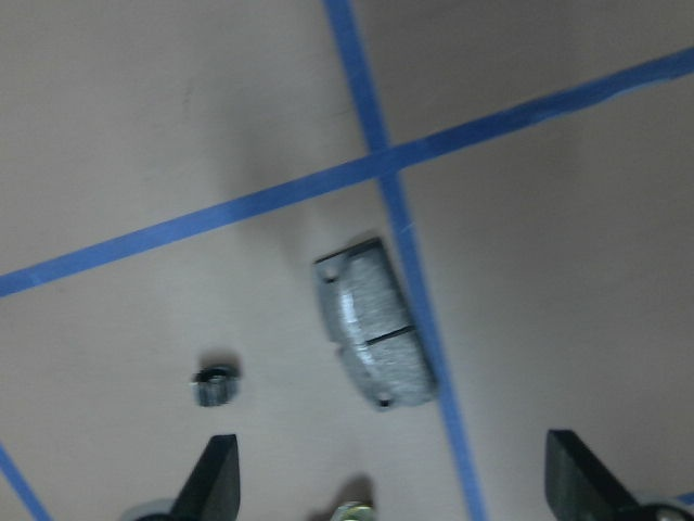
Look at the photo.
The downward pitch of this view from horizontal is 70°.
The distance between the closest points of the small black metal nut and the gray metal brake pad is 52 mm.
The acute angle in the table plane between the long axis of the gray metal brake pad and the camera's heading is 21°.
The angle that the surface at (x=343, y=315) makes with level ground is 15°.
